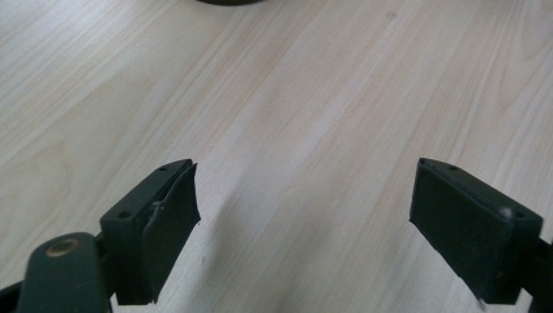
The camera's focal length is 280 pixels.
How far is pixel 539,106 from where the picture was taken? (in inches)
6.1in
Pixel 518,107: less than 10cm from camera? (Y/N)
N
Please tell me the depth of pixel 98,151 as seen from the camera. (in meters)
0.138m
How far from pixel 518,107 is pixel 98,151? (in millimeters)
222mm
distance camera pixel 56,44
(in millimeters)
155mm
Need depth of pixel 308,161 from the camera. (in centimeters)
13.9cm
